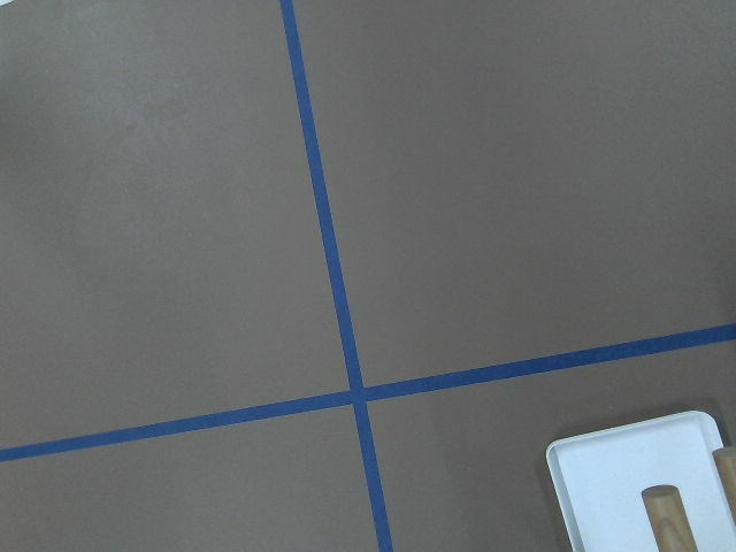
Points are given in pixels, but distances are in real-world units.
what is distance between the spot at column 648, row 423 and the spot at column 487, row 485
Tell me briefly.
Looks like 11.2 cm.
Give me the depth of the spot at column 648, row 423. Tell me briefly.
Looks like 34.4 cm.
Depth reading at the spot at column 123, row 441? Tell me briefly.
It's roughly 42.6 cm from the lens.
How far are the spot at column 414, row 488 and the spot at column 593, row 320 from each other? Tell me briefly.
Around 16.9 cm.
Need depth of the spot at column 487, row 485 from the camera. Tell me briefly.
I'd estimate 36.5 cm.
